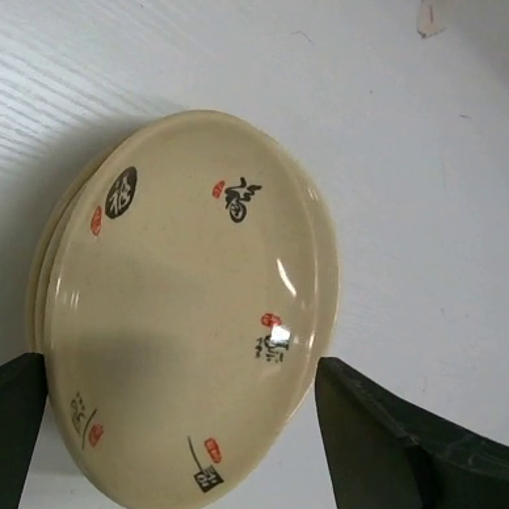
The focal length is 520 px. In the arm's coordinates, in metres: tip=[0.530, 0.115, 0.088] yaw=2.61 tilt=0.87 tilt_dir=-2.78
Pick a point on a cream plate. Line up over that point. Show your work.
Cream plate: pixel (190, 307)
Where the gripper would land: (102, 327)
Offset right in the picture ≈ 0.043 m
Offset up in the picture ≈ 0.001 m
Picture right, in the arm's axes = (cos(yaw), sin(yaw)) = (cos(2.61), sin(2.61)) = (-0.862, 0.507)
Picture up, in the arm's axes = (-sin(yaw), cos(yaw)) = (-0.507, -0.862)
Move = offset right × picture right + offset up × picture up = 0.043 × (-0.862, 0.507) + 0.001 × (-0.507, -0.862) = (-0.038, 0.021) m
Target = tip + move = (0.530, 0.115) + (-0.038, 0.021) = (0.492, 0.136) m
Length of the move = √((-0.038)² + 0.021²) = 0.043 m
Already lined up (within 0.02 m)? 0.043 ≥ 0.02, so no
